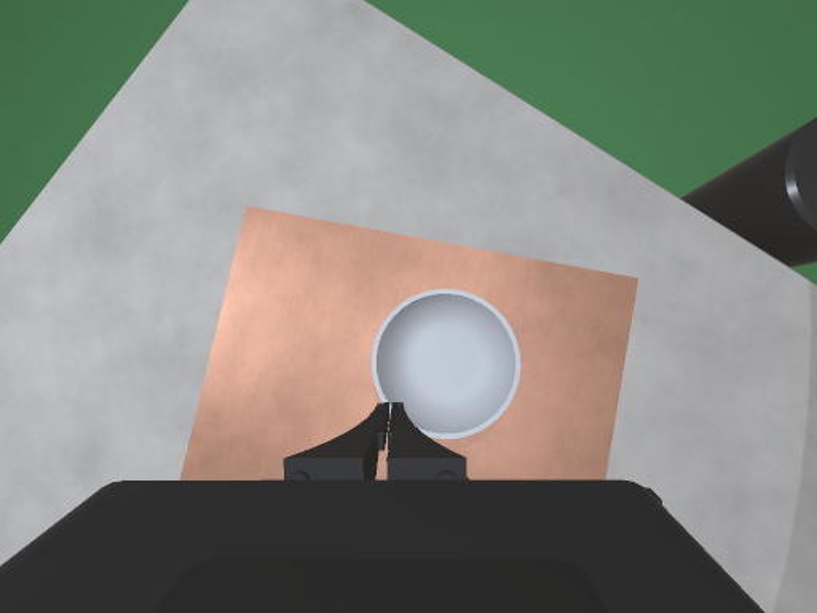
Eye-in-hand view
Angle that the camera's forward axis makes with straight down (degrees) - 7°
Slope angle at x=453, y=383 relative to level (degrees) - 0°
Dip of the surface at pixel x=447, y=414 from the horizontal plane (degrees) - 44°
